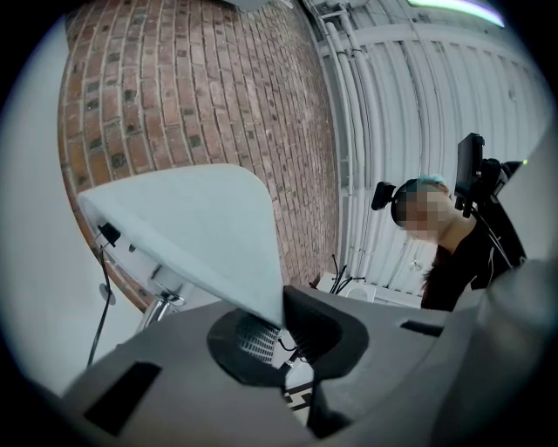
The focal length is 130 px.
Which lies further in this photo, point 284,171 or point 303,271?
point 303,271

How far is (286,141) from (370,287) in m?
1.412

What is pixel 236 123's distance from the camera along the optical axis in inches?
17.12

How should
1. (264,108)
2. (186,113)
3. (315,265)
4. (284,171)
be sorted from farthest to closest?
(315,265), (284,171), (264,108), (186,113)

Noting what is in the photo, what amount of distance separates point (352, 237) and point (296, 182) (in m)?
1.301

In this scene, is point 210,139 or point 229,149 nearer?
point 210,139

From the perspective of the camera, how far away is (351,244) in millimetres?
1692

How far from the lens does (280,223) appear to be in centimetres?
73.8

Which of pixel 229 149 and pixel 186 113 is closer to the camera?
pixel 186 113

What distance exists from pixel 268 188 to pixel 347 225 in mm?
1363

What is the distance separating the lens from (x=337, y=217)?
1615 millimetres

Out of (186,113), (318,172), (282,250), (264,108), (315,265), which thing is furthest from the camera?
(315,265)

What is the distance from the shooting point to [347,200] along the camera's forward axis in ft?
4.886

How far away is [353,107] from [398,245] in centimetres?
191.9

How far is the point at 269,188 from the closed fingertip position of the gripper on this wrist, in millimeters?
571

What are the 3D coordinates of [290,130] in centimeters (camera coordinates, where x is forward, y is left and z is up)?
(68.0, -6.1, 53.2)

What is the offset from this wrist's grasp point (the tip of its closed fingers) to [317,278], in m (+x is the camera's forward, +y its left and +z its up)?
(1.283, -0.417, -0.598)

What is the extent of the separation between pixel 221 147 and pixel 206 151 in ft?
0.208

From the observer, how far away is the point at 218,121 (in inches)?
15.00

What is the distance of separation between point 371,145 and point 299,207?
101.4 centimetres

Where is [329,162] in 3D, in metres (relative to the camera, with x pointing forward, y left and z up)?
(1.161, -0.468, 0.564)

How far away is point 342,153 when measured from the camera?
1315mm

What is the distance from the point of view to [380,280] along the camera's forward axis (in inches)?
78.58

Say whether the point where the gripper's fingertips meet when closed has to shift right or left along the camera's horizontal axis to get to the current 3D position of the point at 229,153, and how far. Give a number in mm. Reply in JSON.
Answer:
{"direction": "left", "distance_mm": 197}

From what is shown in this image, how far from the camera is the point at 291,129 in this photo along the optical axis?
681 millimetres

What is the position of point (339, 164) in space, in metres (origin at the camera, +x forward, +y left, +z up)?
(1.391, -0.691, 0.665)

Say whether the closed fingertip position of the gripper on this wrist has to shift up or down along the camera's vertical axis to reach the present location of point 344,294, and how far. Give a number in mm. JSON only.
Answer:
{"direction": "down", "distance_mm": 632}
